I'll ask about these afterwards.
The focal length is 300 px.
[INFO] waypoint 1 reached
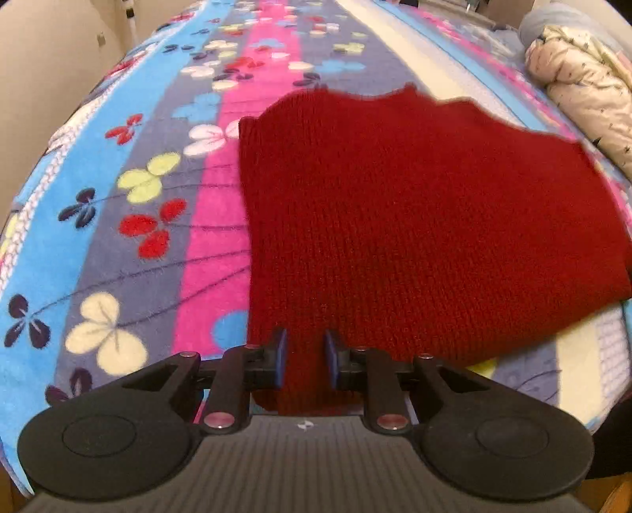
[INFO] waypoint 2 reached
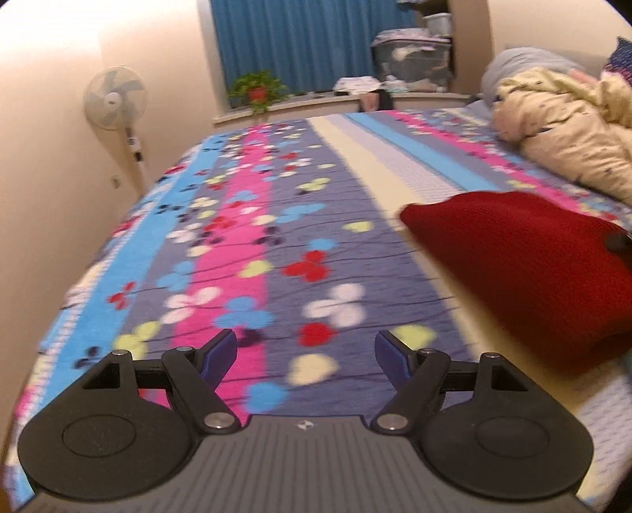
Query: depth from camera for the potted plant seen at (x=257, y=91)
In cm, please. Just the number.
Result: 190.8
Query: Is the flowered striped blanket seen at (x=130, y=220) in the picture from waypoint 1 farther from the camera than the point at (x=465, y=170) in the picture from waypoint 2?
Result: no
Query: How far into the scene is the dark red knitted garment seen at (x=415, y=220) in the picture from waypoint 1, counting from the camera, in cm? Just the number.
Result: 20.4
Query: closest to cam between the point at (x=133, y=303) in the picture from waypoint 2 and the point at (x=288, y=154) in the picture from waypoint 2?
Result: point at (x=133, y=303) in the picture from waypoint 2
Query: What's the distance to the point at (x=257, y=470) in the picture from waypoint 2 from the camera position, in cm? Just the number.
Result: 4.5
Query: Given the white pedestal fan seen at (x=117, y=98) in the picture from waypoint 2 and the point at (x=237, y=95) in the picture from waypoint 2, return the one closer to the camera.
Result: white pedestal fan seen at (x=117, y=98) in the picture from waypoint 2
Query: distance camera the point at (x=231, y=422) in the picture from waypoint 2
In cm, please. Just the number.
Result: 5.8
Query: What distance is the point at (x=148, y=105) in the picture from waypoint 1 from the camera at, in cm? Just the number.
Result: 32.2
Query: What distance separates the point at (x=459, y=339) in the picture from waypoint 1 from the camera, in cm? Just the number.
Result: 16.2
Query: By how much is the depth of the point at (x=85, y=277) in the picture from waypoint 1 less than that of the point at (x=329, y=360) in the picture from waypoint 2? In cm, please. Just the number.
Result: 8.5
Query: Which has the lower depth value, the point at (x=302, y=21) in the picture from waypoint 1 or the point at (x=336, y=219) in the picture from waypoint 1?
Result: point at (x=336, y=219) in the picture from waypoint 1
